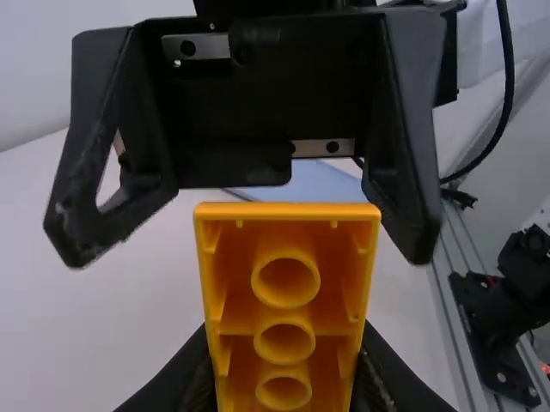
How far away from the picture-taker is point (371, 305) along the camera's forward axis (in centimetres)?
48.8

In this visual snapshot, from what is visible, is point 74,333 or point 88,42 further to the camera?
point 74,333

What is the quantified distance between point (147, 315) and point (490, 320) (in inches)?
17.04

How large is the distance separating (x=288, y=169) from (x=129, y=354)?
0.262m

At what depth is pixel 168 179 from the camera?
0.460 ft

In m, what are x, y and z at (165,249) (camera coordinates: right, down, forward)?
(-0.148, 0.051, 0.423)

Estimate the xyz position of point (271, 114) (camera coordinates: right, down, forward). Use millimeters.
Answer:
(-5, -39, 140)

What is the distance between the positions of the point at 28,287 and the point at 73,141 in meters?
0.317

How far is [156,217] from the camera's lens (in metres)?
0.462

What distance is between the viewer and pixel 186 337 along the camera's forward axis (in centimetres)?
34.1

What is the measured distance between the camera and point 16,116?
466 mm

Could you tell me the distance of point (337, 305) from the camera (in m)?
0.077

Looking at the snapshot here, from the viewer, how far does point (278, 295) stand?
0.072 m

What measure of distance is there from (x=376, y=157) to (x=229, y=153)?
0.061 meters

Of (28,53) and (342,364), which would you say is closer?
(342,364)

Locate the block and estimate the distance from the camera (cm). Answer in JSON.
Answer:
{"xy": [284, 330], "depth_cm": 8.1}

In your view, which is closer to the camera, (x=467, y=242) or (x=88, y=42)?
(x=88, y=42)

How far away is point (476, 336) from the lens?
0.460 metres
